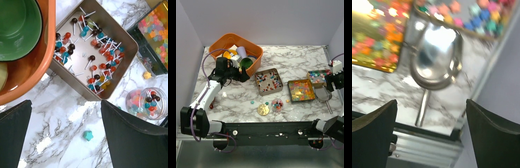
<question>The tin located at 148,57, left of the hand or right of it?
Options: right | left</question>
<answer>right</answer>
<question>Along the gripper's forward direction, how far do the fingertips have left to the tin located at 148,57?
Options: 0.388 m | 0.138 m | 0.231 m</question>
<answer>0.231 m</answer>
